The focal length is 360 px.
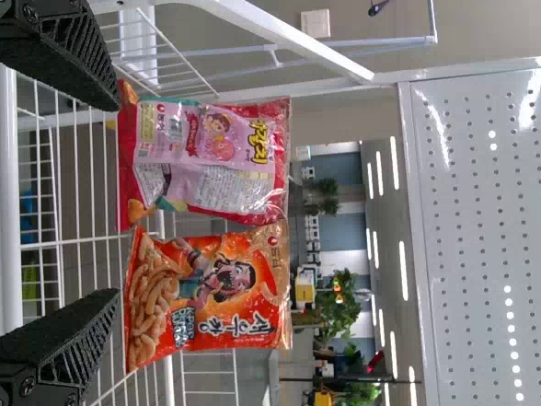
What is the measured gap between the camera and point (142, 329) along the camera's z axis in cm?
40.7

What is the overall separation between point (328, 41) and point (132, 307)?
128.6 centimetres

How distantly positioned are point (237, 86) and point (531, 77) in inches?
49.75

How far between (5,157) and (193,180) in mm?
193

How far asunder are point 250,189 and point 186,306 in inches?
6.25

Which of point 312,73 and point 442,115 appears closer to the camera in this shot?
point 442,115

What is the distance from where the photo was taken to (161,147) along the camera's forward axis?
0.41 metres

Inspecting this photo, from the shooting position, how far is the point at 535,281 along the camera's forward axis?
1.452ft

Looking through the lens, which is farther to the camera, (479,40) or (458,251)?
(479,40)

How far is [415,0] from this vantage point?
56.18 inches

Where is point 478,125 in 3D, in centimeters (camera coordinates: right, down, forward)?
(26.1, -9.7, 45.4)

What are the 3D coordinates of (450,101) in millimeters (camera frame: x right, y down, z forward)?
(228, -129, 459)

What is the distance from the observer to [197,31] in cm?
161.9

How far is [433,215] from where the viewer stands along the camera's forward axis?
0.46m

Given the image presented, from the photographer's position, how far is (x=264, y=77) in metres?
1.54

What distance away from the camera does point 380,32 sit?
1450 mm

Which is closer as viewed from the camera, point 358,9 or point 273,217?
point 273,217

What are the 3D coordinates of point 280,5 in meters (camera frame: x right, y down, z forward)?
(0.041, -0.845, 1.531)

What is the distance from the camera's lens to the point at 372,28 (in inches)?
57.32

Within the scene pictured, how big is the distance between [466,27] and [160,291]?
153.3 centimetres

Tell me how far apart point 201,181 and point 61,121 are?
0.889 feet
